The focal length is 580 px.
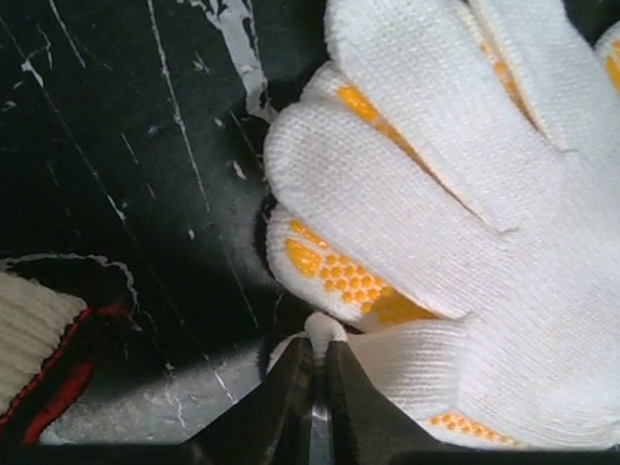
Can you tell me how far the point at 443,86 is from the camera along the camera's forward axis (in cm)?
14.6

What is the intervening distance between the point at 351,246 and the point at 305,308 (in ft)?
0.085

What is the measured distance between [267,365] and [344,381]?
5.4 cm

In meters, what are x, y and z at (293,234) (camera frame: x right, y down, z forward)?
(-0.004, 0.001, 0.144)

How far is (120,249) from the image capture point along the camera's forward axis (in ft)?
0.447

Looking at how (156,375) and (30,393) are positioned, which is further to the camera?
(156,375)

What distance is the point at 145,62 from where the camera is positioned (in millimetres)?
129

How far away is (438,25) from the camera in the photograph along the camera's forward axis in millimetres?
143

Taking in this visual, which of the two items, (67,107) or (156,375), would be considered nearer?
(67,107)

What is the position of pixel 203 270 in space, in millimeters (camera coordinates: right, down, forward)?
(-27, 10, 145)

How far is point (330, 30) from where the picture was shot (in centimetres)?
13.6

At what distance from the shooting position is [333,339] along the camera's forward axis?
143 mm

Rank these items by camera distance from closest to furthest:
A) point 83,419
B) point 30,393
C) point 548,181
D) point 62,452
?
point 62,452
point 30,393
point 83,419
point 548,181

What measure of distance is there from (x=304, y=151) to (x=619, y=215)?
0.107 meters

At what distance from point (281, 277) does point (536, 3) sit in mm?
98

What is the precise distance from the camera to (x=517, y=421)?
0.183 meters

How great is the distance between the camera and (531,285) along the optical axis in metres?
0.171

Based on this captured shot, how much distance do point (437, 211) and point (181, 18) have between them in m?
0.077

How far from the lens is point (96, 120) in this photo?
128 mm

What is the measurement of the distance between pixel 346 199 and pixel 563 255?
7.7 cm

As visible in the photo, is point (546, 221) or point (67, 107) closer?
point (67, 107)

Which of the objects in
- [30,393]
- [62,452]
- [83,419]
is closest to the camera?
[62,452]

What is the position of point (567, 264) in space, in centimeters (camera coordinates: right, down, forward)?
(7.9, 1.0, 17.6)
